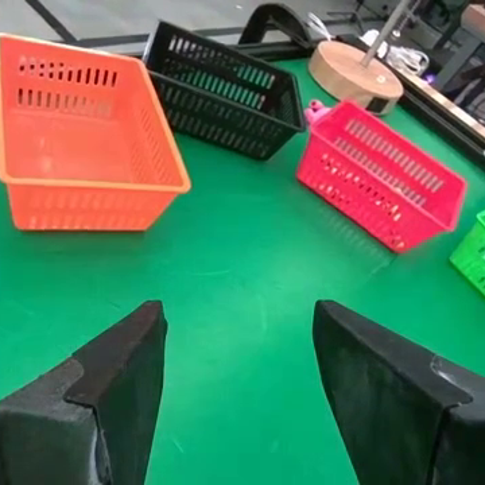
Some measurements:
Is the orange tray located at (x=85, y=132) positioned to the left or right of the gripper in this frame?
left
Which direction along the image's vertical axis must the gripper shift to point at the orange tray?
up
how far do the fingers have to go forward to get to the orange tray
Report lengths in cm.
roughly 28.0 centimetres
